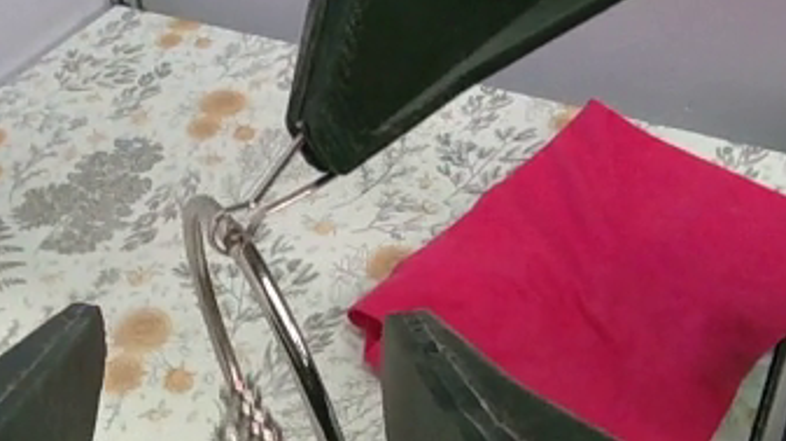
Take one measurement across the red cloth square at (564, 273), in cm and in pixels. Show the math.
True span ≈ 20.4 cm
Endpoints: (458, 222), (752, 364)
Span in the image = sqrt((752 - 458)^2 + (364 - 222)^2) = 326 px
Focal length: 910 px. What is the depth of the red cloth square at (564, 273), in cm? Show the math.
Distance = focal length * true span / span in the image = 910 * 20.4 / 326 = 56.9 cm
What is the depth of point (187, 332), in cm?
61.8
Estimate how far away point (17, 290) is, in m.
0.668
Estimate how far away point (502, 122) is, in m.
0.765
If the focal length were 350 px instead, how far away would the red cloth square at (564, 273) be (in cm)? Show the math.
Distance = focal length * true span / span in the image = 350 * 20.4 / 326 = 21.9 cm
